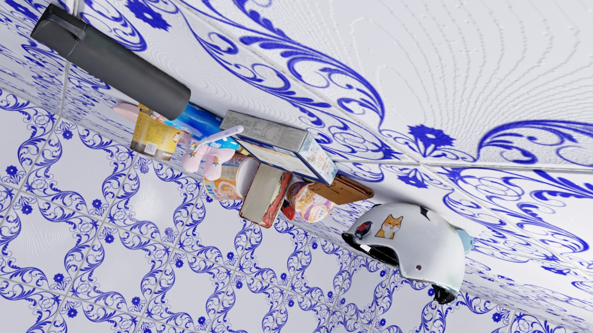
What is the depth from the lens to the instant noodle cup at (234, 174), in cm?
119.6
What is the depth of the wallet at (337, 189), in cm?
98.8
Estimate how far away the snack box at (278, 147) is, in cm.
82.7
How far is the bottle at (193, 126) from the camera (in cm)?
87.7
